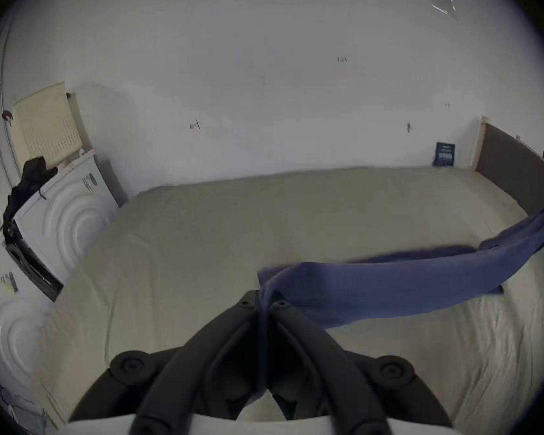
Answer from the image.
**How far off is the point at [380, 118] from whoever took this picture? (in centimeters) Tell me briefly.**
In camera coordinates, the point at [380, 118] has a depth of 63.9 cm.

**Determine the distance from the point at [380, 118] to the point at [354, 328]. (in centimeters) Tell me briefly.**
Between the point at [380, 118] and the point at [354, 328], the distance is 79.5 cm.

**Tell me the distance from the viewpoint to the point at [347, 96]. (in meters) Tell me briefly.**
Looking through the camera, the point at [347, 96] is about 0.597 m away.

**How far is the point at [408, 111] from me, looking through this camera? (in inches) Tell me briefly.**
The camera is separated from the point at [408, 111] by 23.5 in.

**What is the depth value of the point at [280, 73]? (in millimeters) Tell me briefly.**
The point at [280, 73] is at a depth of 559 mm.

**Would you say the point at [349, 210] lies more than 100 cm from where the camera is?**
no

